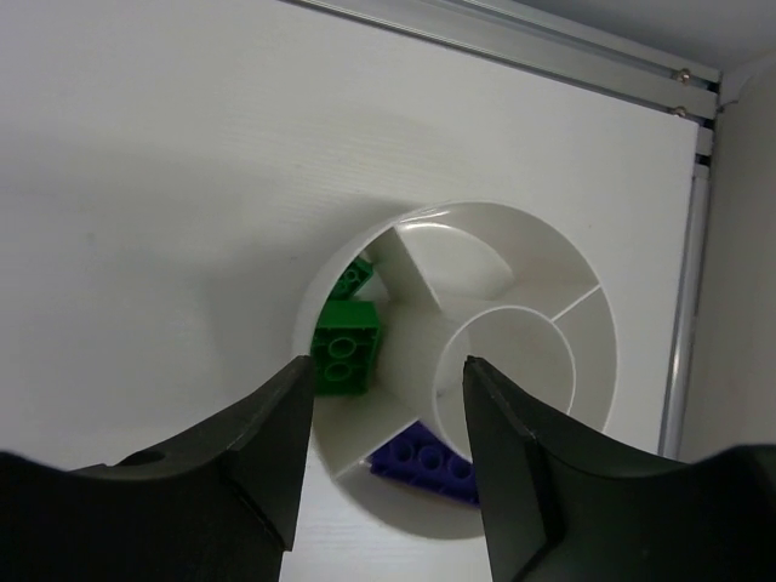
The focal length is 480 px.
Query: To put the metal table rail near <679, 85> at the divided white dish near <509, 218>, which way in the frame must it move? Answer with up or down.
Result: down
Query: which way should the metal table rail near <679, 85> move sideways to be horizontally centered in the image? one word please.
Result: left
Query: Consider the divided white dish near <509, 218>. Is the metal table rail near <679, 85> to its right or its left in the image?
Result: right
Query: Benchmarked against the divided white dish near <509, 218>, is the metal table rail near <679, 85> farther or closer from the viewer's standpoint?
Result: farther
